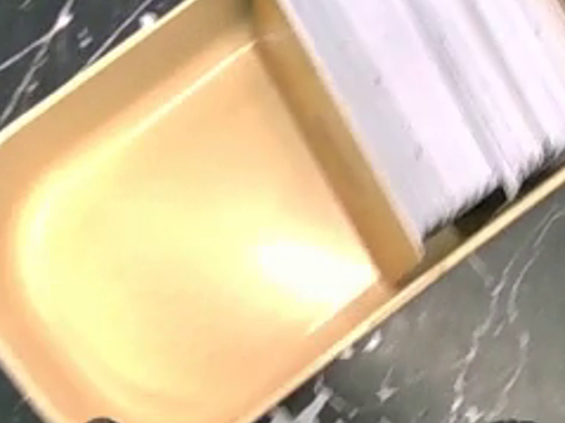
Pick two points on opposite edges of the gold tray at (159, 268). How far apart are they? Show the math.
Actual span ≈ 10.4 cm
Opposite edges: (142, 32), (369, 328)
Span in pixels = √((369 − 142)² + (328 − 32)²) = 373 px
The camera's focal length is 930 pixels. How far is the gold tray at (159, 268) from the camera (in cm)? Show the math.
Distance from the camera = focal length × actual span / span in pixels = 930 × 10.4 / 373 = 25.9 cm
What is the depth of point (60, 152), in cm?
27.3
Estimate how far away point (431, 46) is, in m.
0.23
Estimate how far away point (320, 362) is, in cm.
24.7
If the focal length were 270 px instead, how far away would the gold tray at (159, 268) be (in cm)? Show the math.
Distance from the camera = focal length × actual span / span in pixels = 270 × 10.4 / 373 = 7.5 cm
